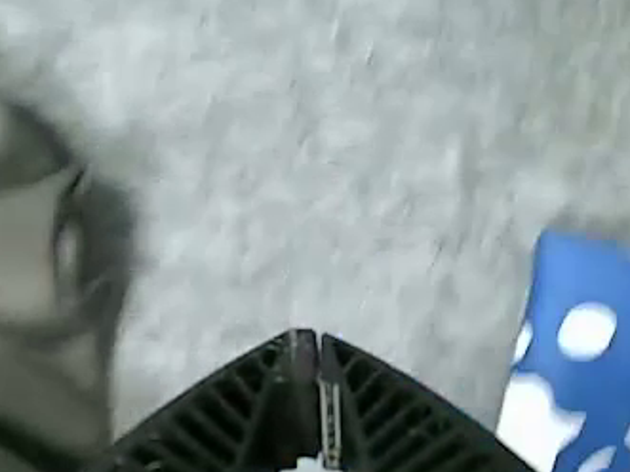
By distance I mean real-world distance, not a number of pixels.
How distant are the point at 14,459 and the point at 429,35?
14.1 centimetres

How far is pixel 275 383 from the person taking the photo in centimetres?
11.8

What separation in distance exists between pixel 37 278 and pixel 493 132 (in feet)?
0.373

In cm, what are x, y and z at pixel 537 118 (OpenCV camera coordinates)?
(5.1, -2.7, 19.4)

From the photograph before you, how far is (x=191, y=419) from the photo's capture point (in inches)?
4.37

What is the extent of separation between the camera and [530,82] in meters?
0.192

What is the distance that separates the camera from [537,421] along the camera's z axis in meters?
0.206

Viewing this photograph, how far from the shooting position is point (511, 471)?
0.097 m

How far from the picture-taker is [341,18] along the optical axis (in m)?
0.190

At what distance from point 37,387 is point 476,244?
0.372ft

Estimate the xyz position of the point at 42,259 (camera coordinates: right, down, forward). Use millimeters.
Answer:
(-65, 6, 210)

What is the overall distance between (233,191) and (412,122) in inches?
1.76

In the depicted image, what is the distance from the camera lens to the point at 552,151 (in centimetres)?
19.6

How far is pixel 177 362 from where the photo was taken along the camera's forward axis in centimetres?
21.6

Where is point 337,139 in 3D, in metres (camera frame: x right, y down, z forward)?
(0.005, -0.022, 0.199)

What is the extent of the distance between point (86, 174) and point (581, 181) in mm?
114

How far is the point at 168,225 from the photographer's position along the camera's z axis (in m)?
0.206
